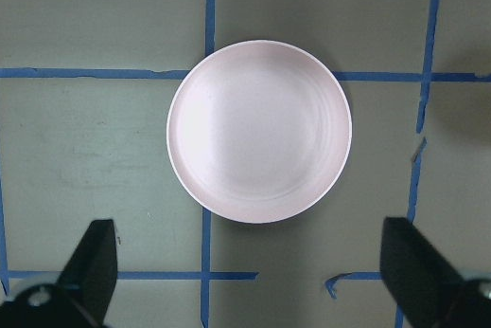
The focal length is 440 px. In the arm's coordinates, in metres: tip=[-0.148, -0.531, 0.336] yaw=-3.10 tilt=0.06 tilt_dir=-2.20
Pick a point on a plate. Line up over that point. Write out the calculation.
Plate: at (259, 123)
Spot straight below the gripper: (222, 108)
Gap right in the image ≈ 0.041 m
Gap up in the image ≈ -0.018 m
Image right, in the arm's axes = (cos(yaw), sin(yaw)) = (cos(-3.10), sin(-3.10)) = (-0.999, -0.042)
Image up, in the arm's axes = (-sin(yaw), cos(yaw)) = (0.042, -0.999)
Move = gap right · image right + gap up · image up = 0.041 · (-0.999, -0.042) + (-0.018) · (0.042, -0.999) = (-0.042, 0.016) m
New position = tip + move = (-0.148, -0.531) + (-0.042, 0.016) = (-0.190, -0.515) m
Length of the move = √((-0.042)² + 0.016²) = 0.045 m
Lined up to begin with (within 0.02 m)? 0.045 ≥ 0.02, so no
